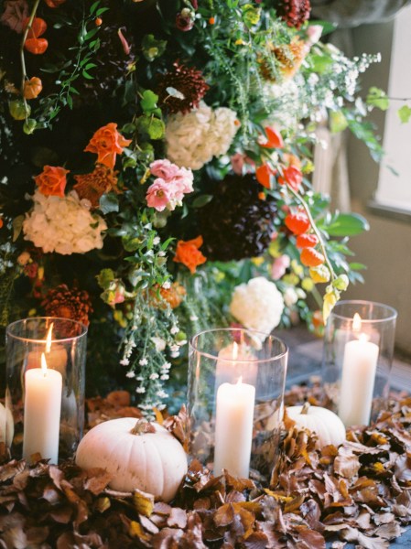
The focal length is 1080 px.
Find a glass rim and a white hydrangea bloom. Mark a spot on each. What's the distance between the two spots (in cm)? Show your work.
Glass rim: pixel (242, 330), depth ≈ 181.1 cm
White hydrangea bloom: pixel (63, 224), depth ≈ 184.2 cm
Offset in the image plane ≈ 35.1 cm
Depth offset = 184.2 - 181.1 = 3.1 cm
Distance = √(offset in the image plane² + depth offset²) = √(35.1² + 3.1²) = 35.2 cm
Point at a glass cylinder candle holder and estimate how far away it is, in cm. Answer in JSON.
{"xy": [235, 400], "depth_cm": 170.1}
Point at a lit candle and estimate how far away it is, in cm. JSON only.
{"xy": [42, 412], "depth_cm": 170.5}
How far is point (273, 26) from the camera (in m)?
1.993
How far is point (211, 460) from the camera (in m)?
1.771
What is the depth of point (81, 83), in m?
1.807
